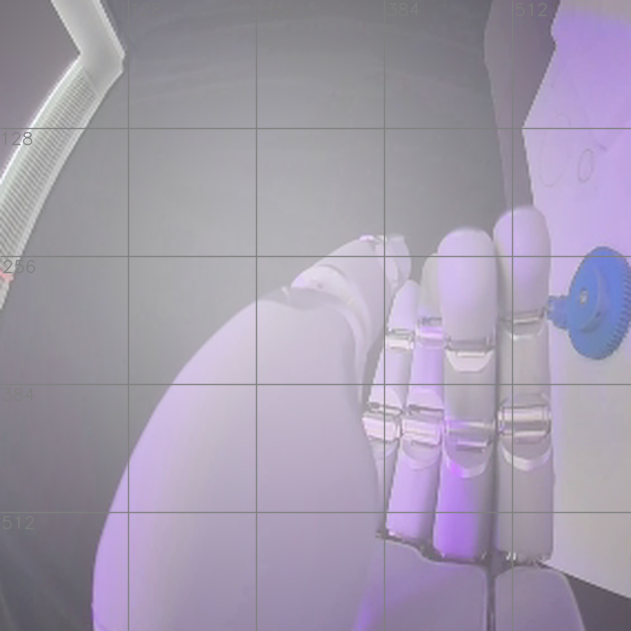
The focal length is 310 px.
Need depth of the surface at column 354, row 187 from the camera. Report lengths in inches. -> 28.8
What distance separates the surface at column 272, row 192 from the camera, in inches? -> 30.3
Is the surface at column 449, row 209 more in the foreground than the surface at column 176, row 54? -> yes
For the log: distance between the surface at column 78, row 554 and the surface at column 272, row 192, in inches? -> 36.4
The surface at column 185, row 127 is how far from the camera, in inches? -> 35.8
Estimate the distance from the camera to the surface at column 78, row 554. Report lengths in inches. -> 20.4
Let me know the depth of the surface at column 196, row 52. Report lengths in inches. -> 40.6
